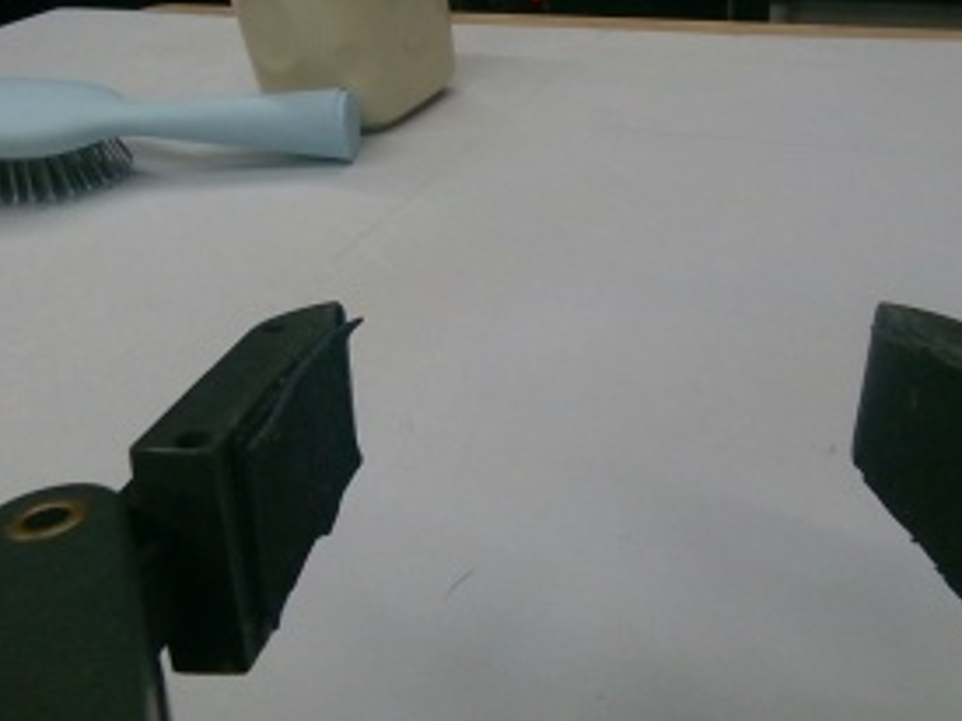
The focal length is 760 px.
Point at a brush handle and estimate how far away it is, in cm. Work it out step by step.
Pixel: (306, 120)
Opposite edges: (103, 124), (358, 124)
Size in pixels = 358 − 103 = 255 px
Real size ≈ 10.7 cm
Distance = focal length × real size / size in pixels = 760 × 10.7 / 255 = 31.9 cm
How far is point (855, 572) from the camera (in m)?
0.15
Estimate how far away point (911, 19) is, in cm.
145.6
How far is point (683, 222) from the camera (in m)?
0.27
